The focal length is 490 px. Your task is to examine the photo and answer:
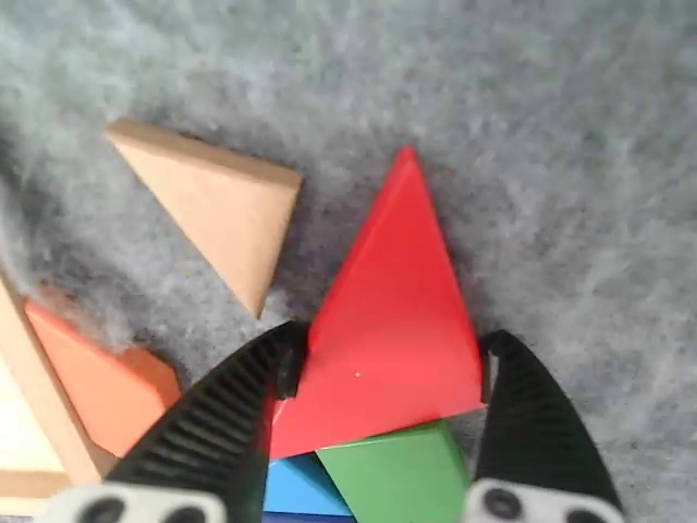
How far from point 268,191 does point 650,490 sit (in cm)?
13.7

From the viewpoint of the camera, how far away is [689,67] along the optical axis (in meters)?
0.078

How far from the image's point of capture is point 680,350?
10.9cm

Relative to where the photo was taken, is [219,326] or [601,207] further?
[219,326]

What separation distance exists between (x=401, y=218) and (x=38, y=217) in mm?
75

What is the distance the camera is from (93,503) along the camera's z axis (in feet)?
0.234

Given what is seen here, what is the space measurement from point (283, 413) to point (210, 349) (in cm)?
2.4

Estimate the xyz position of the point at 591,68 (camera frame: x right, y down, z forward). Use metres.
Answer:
(0.040, -0.030, 0.079)

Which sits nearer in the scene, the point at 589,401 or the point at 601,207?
the point at 601,207

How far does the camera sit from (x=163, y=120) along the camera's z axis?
0.089 metres

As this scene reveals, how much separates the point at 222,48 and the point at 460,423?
0.104 metres

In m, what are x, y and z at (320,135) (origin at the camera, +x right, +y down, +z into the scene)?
(-0.004, -0.022, 0.089)

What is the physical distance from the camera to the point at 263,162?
0.293ft

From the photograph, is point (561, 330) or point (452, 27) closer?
point (452, 27)

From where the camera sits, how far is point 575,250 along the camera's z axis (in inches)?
3.85

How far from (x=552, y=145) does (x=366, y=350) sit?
5.4cm

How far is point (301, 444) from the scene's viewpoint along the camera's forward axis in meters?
0.123

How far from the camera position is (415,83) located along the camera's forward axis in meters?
0.083

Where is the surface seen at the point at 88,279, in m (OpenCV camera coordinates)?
(-0.056, 0.005, 0.110)

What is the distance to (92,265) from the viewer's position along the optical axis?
4.27 inches

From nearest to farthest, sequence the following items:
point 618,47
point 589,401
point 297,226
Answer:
point 618,47 → point 297,226 → point 589,401

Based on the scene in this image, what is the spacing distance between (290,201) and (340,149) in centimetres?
1.3

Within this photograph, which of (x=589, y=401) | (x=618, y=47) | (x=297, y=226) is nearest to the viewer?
(x=618, y=47)
